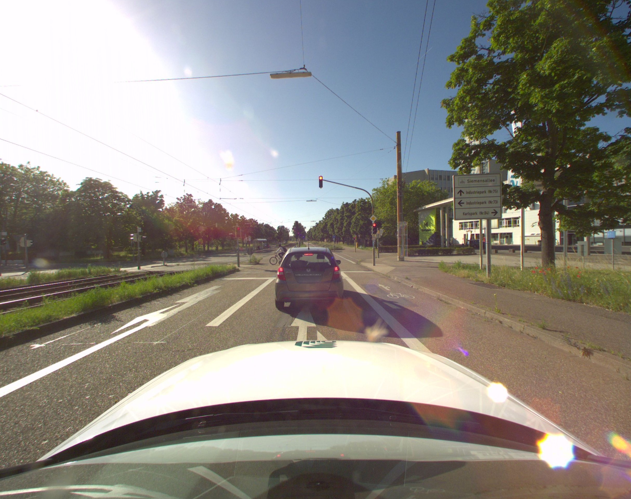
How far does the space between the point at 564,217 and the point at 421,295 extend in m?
8.98

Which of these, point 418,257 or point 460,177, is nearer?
point 460,177

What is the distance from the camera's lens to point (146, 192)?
138 feet

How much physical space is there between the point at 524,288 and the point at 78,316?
1173cm

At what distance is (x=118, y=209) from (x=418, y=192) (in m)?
54.1

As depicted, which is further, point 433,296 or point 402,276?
point 402,276

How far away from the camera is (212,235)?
66039 millimetres

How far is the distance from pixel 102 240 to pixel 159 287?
37847mm

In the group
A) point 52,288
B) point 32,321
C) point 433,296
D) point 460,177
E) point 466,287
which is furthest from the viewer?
point 52,288

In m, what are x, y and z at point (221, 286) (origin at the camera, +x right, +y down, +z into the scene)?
(-3.63, 1.42, 9.74)

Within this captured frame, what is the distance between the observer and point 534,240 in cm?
5760

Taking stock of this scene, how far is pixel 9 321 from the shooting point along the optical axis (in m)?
4.45

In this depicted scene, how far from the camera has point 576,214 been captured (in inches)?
414

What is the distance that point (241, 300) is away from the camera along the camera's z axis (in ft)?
23.4

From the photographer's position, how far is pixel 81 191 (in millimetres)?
37419

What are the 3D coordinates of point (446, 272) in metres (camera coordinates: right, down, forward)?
(6.69, 1.17, 12.99)

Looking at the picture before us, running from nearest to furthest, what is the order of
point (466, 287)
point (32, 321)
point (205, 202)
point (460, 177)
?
point (32, 321) → point (466, 287) → point (460, 177) → point (205, 202)

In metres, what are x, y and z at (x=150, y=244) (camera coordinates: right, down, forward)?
(-34.50, -1.07, 52.17)

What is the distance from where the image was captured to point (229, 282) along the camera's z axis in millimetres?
10776

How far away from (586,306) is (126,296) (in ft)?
37.6

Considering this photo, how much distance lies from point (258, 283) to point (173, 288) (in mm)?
3094

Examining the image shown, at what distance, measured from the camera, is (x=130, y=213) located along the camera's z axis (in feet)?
132
